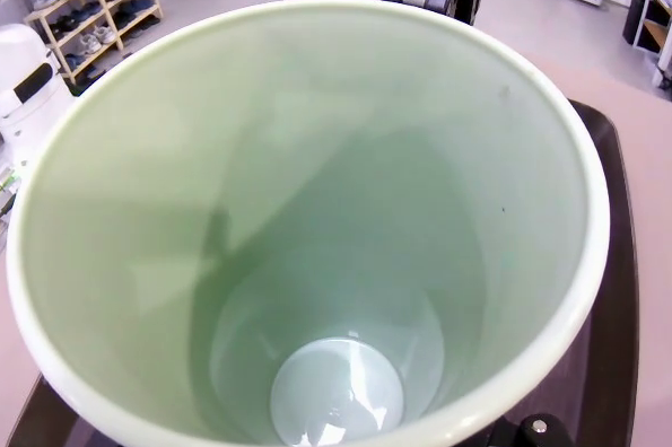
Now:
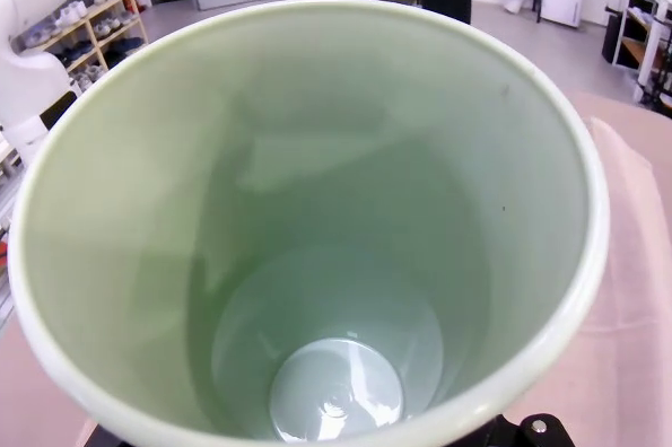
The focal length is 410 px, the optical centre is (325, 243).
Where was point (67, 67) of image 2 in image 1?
[74, 28]
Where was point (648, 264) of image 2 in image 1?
[641, 283]
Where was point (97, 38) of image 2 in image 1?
[106, 0]
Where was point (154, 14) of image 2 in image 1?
out of view
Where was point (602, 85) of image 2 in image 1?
[620, 66]
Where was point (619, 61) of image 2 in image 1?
[640, 43]
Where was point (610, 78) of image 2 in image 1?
[629, 60]
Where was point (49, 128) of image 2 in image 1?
[23, 101]
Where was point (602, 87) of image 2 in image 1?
[621, 68]
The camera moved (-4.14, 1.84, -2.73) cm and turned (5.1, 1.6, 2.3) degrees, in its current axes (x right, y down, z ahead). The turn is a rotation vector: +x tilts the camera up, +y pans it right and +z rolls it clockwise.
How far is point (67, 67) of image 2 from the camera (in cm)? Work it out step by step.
In image 1: (74, 28)
Lens distortion: too large to triangulate
Depth by eye ~ 207.4 cm
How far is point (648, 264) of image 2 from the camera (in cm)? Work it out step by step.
In image 1: (641, 283)
Lens distortion: too large to triangulate
Depth by eye ~ 22.2 cm
